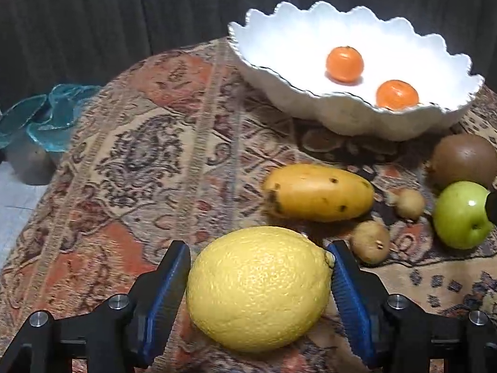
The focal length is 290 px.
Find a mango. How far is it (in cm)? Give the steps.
Location: (318, 192)
Opposite edges: (316, 222), (320, 165)
Span in pixels = √((320 − 316)² + (222 − 165)²) = 57 px
True span ≈ 3.4 cm
Distance from the camera = focal length × true span / span in pixels = 290 × 3.4 / 57 = 17.3 cm
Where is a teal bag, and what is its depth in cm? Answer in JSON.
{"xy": [39, 124], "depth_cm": 72.8}
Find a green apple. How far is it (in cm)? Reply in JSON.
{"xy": [461, 214], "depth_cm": 15.0}
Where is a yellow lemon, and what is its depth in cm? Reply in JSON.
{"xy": [258, 287], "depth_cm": 9.1}
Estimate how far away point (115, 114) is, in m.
0.29
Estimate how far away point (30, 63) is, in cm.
75.3
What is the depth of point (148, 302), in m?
0.07
